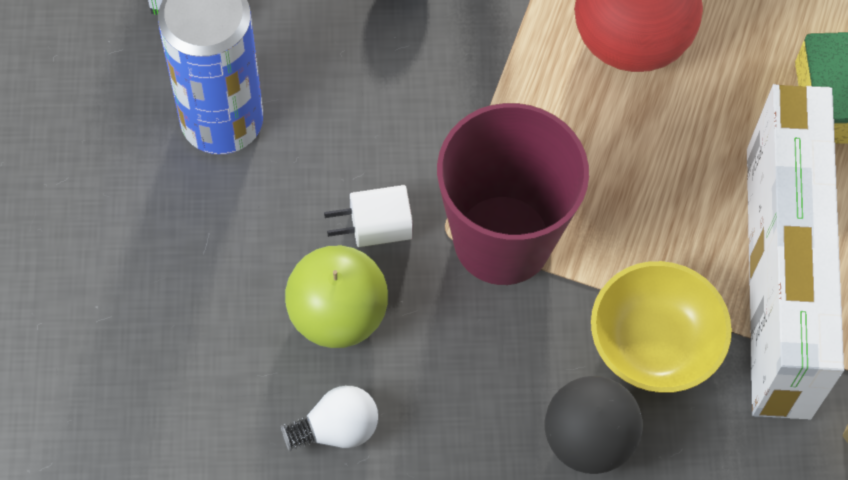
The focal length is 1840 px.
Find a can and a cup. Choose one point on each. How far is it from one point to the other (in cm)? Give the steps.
Can: pixel (213, 72), depth ≈ 106.8 cm
Cup: pixel (510, 189), depth ≈ 114.7 cm
Difference in the image plane ≈ 18.8 cm
Depth difference = 114.7 - 106.8 = 7.9 cm
Distance = √(difference in the image plane² + depth difference²) = √(18.8² + 7.9²) = 20.4 cm
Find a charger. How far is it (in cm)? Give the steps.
Pixel: (377, 216)
Edge pixels: (364, 191), (372, 244)
Apparent size = √((372 - 364)² + (244 - 191)²) = 54 px
Actual size ≈ 3.3 cm
Distance from the camera = focal length × actual size / apparent size = 1840 × 3.3 / 54 = 112.4 cm
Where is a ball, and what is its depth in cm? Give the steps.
Pixel: (593, 424)
Edge pixels: (545, 425), (641, 425)
Apparent size = 641 - 545 = 96 px
Actual size ≈ 5.5 cm
Distance from the camera = focal length × actual size / apparent size = 1840 × 5.5 / 96 = 105.4 cm
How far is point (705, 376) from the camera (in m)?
1.085
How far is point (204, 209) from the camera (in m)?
1.153
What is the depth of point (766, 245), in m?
1.089
